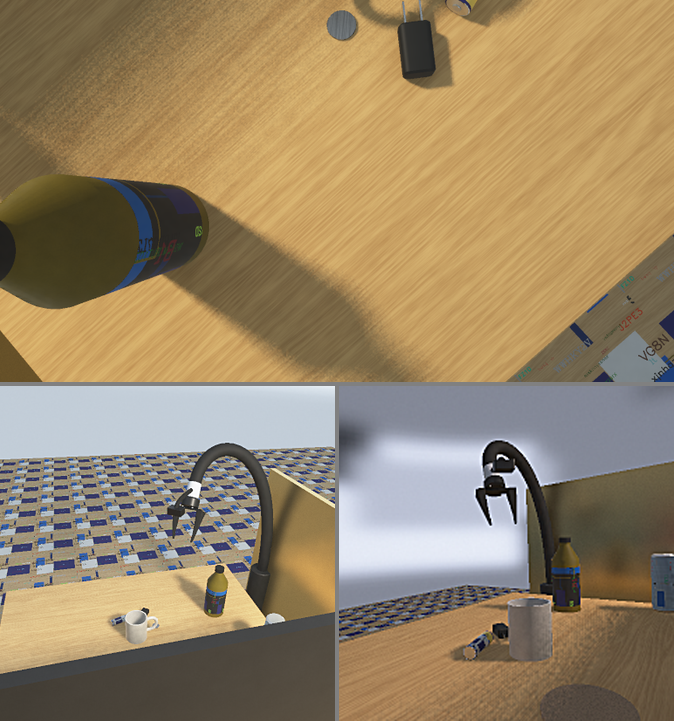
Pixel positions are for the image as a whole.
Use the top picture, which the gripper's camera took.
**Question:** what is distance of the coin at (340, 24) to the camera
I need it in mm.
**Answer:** ~339mm.

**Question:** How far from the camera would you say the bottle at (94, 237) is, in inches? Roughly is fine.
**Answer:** ~8in.

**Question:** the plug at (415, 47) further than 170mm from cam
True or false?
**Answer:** True.

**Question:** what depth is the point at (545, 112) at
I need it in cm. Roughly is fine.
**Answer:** ~33cm.

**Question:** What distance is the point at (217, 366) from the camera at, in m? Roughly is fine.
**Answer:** ~0.34m.

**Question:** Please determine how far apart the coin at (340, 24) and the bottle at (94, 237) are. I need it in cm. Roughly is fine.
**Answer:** ~24cm.

